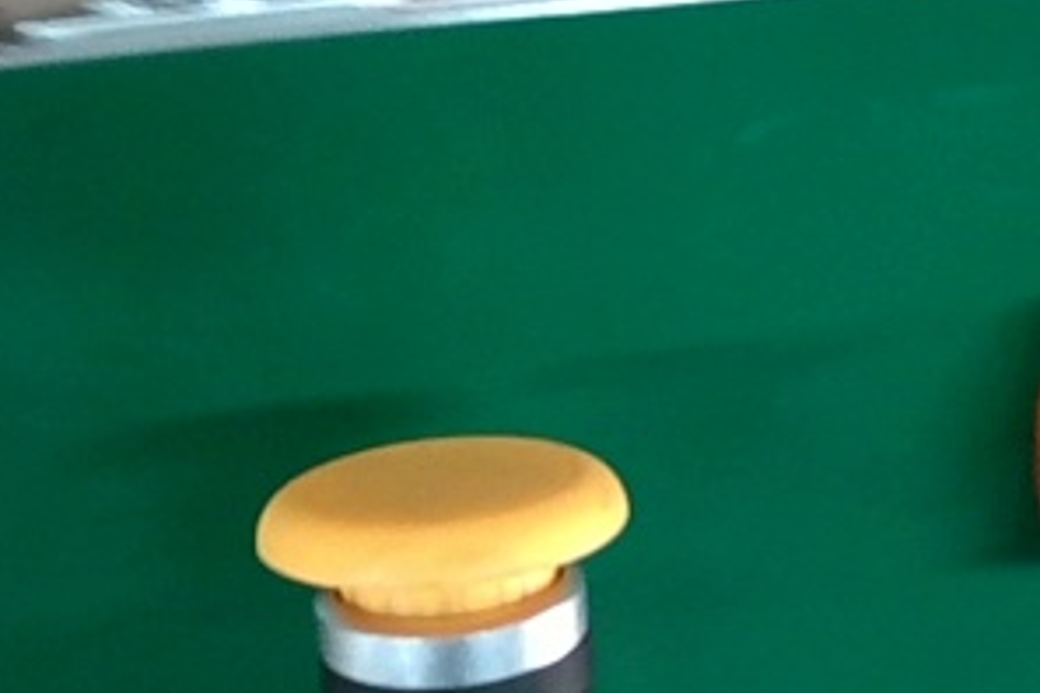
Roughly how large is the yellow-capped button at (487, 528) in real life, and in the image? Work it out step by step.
Physical span ≈ 3.8 cm
Edge pixels: (257, 528), (618, 528)
Span in pixels = 618 − 257 = 361 px
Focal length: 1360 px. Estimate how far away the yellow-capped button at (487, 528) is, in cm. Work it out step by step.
Depth = focal length × physical span / span in pixels = 1360 × 3.8 / 361 = 14.3 cm
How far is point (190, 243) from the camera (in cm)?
18.2
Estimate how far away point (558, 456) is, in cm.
15.3
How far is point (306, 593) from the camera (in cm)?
20.1
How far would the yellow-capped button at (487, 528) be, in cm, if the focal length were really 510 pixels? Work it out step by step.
Depth = focal length × physical span / span in pixels = 510 × 3.8 / 361 = 5.4 cm
